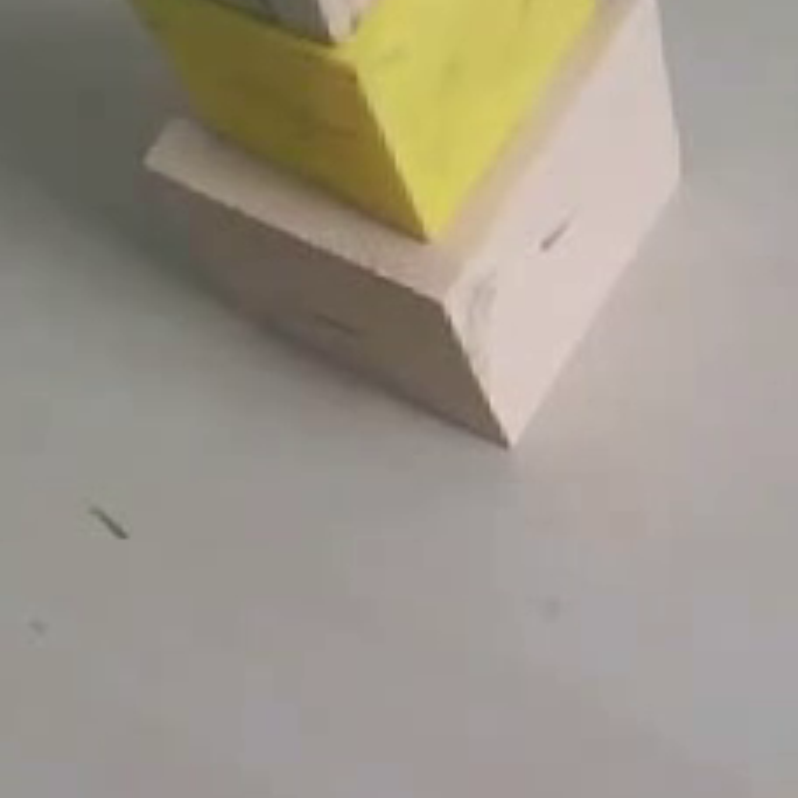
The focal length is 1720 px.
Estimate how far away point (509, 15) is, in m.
0.326
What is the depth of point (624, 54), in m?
0.363
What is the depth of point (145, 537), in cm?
44.3
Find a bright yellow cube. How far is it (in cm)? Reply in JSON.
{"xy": [397, 113], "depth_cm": 31.2}
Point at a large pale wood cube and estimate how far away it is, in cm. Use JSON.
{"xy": [467, 323], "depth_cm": 35.9}
